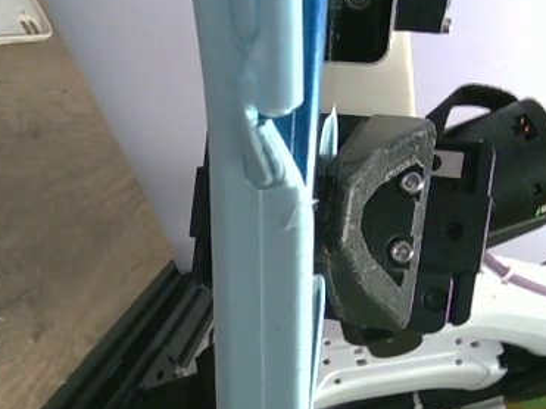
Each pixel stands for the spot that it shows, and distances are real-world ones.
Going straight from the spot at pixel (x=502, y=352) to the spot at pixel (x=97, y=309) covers 36.5cm.
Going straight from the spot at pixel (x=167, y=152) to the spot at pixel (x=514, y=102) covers 54.8cm.
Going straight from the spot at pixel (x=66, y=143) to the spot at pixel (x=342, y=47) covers 47.4cm.
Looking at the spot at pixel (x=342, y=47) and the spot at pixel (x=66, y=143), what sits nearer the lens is the spot at pixel (x=342, y=47).
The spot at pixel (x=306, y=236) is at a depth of 7.0cm.
